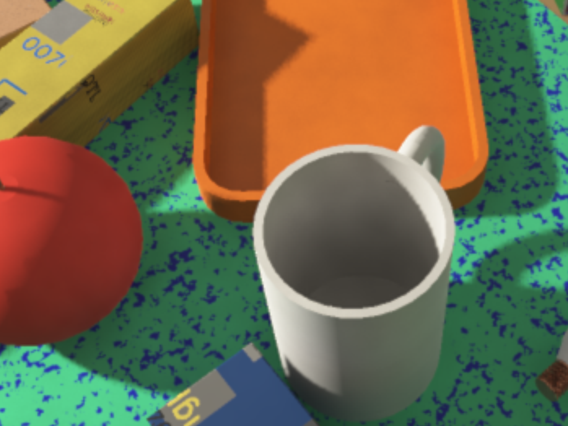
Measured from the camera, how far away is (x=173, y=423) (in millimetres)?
338

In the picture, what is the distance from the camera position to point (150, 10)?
44.4 cm

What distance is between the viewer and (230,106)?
1.491ft

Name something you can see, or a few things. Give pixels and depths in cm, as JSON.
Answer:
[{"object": "box", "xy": [0, 99], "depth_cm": 42.3}, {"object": "mug", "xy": [358, 257], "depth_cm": 38.7}]

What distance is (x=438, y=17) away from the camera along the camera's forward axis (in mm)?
474

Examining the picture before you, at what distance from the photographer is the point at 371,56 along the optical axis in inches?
18.26

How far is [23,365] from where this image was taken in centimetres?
39.9
